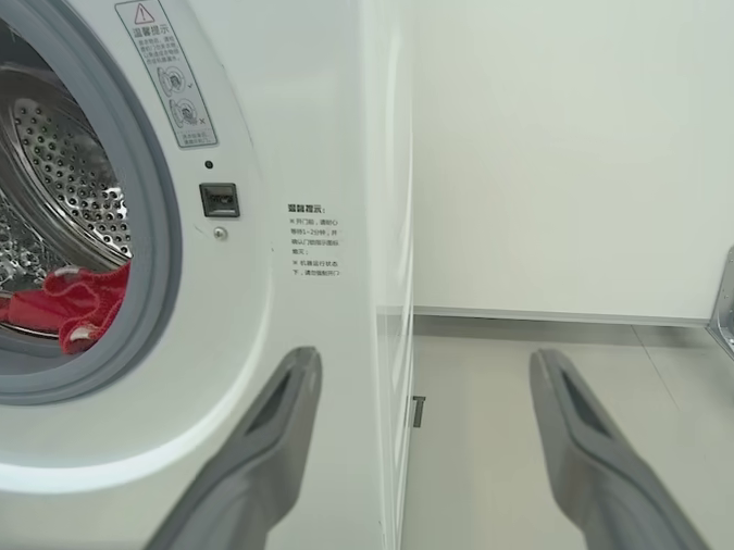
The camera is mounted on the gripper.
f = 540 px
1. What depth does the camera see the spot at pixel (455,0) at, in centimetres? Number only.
77.7
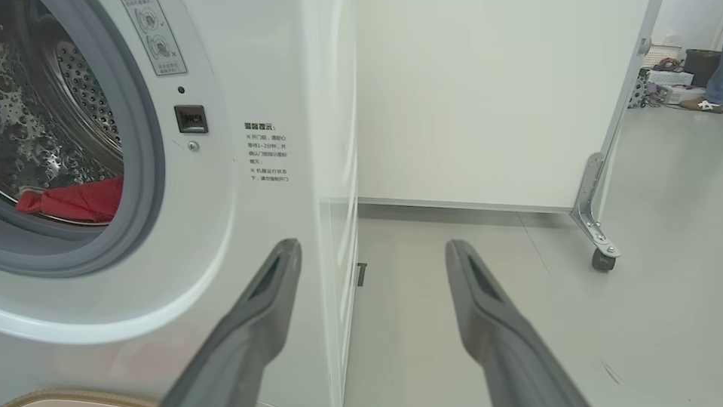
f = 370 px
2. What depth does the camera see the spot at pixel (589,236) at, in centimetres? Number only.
87.4
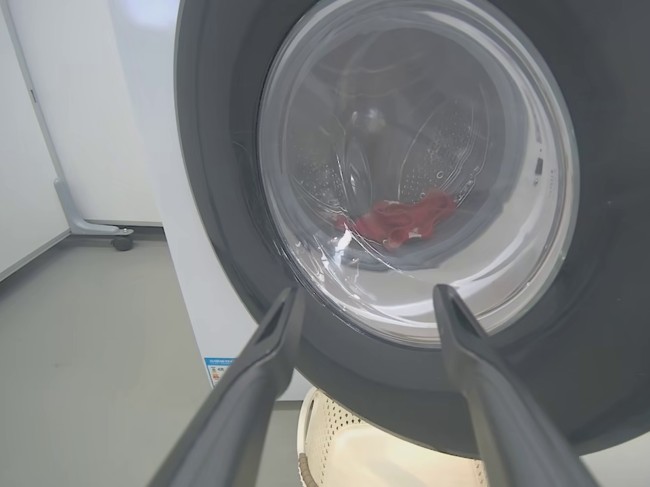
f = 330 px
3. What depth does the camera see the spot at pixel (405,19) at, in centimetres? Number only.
32.1
